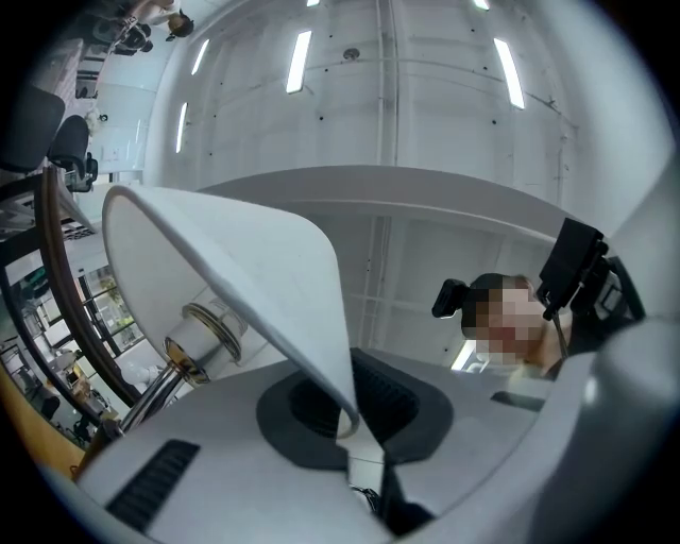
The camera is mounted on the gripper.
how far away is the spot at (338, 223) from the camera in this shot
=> 2.305 metres
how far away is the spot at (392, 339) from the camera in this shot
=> 2.662 metres
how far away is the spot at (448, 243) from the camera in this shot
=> 1.929 metres
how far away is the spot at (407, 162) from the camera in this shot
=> 1.741 metres
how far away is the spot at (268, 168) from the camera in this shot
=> 2.481 metres
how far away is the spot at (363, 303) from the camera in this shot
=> 2.540 metres
